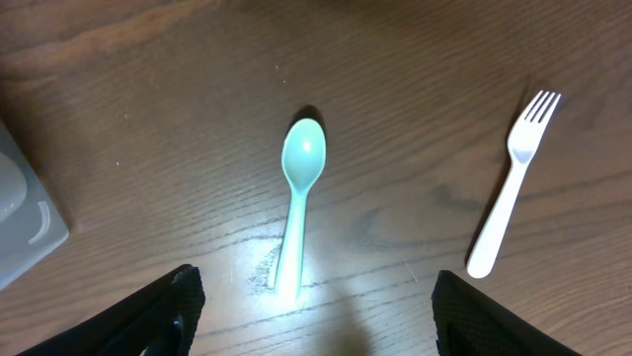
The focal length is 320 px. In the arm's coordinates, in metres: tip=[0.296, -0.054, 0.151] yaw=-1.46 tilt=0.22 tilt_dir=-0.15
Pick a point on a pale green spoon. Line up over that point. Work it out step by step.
Pale green spoon: pixel (303, 154)
Going straight down, the gripper lands at: (302, 179)
Offset right in the image ≈ 0.001 m
Offset up in the image ≈ 0.019 m
Image right, in the arm's axes = (cos(yaw), sin(yaw)) = (cos(-1.46), sin(-1.46)) = (0.111, -0.994)
Image up, in the arm's axes = (-sin(yaw), cos(yaw)) = (0.994, 0.111)
Move = offset right × image right + offset up × image up = 0.001 × (0.111, -0.994) + 0.019 × (0.994, 0.111) = (0.019, 0.001) m
New position = tip + move = (0.296, -0.054) + (0.019, 0.001) = (0.315, -0.053) m
Length of the move = √(0.019² + 0.001²) = 0.019 m
Lined up before moving (within 0.02 m)? 0.019 < 0.02, so yes
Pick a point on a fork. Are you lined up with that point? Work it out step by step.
Fork: pixel (527, 132)
Going straight down, the gripper lands at: (302, 179)
Offset right in the image ≈ 0.172 m
Offset up in the image ≈ 0.036 m
Image right, in the arm's axes = (cos(yaw), sin(yaw)) = (cos(-1.46), sin(-1.46)) = (0.111, -0.994)
Image up, in the arm's axes = (-sin(yaw), cos(yaw)) = (0.994, 0.111)
Move = offset right × image right + offset up × image up = 0.172 × (0.111, -0.994) + 0.036 × (0.994, 0.111) = (0.055, -0.167) m
New position = tip + move = (0.296, -0.054) + (0.055, -0.167) = (0.351, -0.221) m
Length of the move = √(0.055² + (-0.167)²) = 0.176 m
Lined up (within 0.02 m)? 0.176 ≥ 0.02, so no
